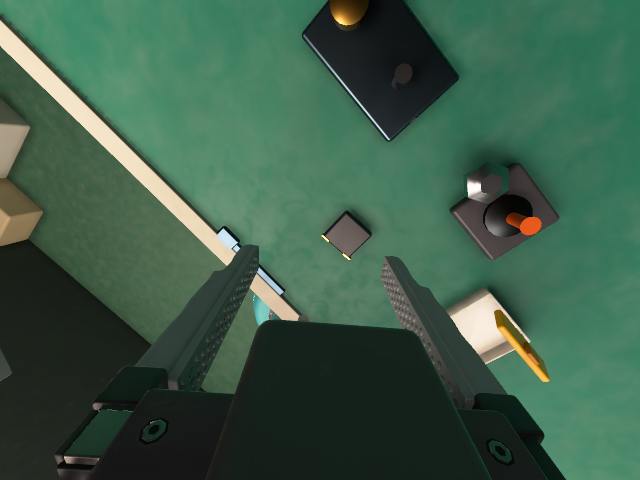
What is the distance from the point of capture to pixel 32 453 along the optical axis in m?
1.05

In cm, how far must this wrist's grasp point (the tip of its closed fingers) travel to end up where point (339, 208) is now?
20.0

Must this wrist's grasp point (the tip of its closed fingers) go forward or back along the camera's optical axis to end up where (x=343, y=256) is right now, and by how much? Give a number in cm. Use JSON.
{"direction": "forward", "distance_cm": 21.2}

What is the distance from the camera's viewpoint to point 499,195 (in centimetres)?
28.6

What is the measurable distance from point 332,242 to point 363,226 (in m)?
0.05

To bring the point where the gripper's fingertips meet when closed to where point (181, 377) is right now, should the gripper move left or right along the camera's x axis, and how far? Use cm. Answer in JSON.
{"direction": "left", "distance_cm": 4.0}

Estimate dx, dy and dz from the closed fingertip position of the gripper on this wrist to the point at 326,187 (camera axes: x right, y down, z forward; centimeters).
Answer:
(0.8, -8.7, 18.2)

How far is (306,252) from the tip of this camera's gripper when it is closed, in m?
0.22

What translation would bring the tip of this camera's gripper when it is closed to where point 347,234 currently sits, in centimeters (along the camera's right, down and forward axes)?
(3.7, -2.2, 18.3)

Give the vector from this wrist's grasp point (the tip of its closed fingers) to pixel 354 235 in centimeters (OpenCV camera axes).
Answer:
(4.7, -2.1, 18.2)

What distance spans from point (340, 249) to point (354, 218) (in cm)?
4.8

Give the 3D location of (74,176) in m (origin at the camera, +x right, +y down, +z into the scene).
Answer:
(-1.279, -0.331, 1.331)

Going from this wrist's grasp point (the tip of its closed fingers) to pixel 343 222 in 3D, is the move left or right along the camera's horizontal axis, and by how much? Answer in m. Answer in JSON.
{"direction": "right", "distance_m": 0.031}

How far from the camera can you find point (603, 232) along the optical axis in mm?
320

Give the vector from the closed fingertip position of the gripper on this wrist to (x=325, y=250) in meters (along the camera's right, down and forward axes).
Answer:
(0.008, 0.001, 0.212)

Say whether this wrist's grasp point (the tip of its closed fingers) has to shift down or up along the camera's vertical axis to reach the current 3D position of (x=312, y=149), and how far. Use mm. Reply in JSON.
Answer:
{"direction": "up", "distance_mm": 134}

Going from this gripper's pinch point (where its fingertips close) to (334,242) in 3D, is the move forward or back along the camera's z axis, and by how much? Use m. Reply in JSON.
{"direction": "forward", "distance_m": 0.189}

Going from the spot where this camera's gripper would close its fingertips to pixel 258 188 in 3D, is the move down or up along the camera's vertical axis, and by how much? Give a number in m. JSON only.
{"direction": "up", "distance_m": 0.088}

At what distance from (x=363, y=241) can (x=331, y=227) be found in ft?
0.16

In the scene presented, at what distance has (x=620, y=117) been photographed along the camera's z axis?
0.920 ft
